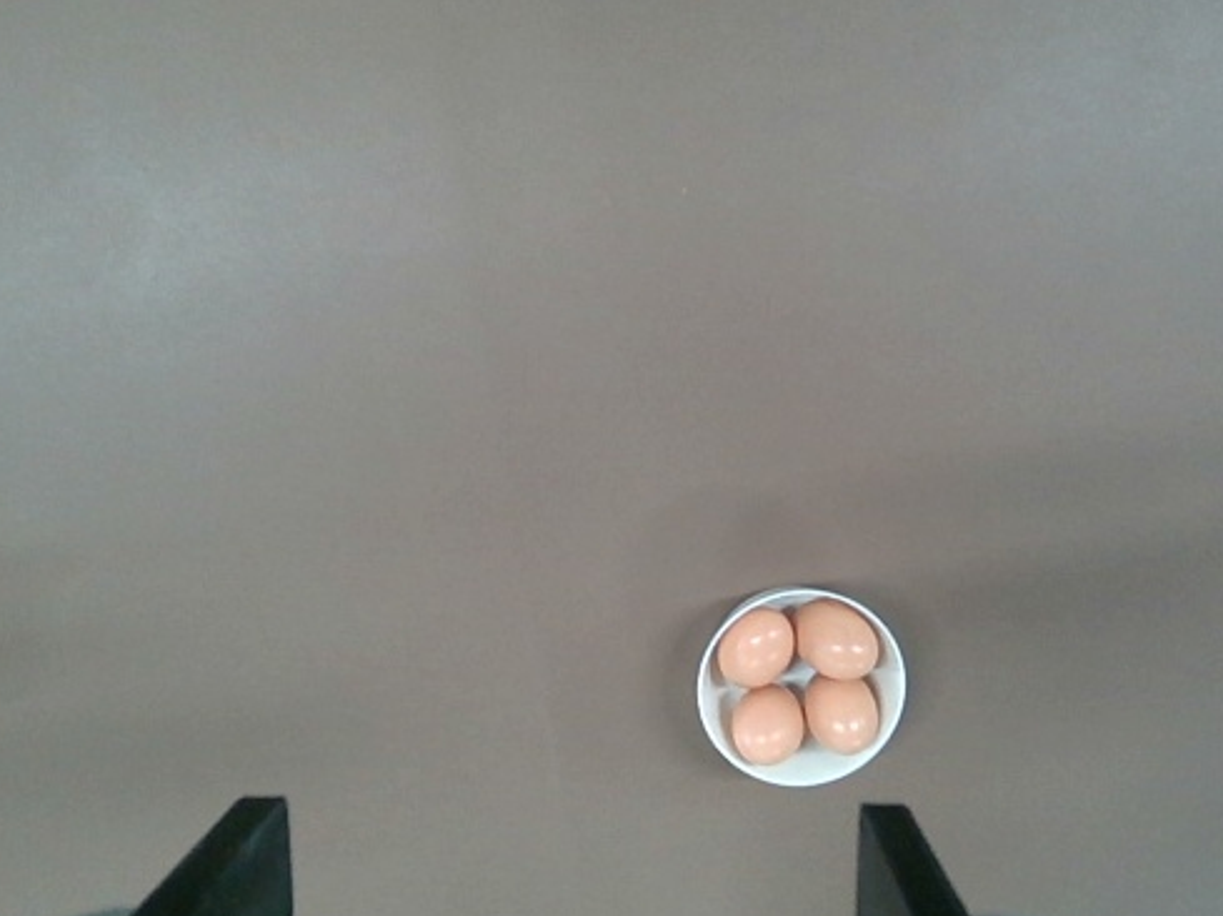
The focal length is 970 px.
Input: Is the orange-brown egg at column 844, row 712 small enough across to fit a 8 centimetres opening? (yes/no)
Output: yes
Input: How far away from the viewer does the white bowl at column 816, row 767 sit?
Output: 56.1 centimetres or so.
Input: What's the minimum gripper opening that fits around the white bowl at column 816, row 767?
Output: It's about 11.8 centimetres across.
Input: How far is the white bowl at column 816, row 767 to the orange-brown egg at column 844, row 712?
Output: Approximately 4.3 centimetres.
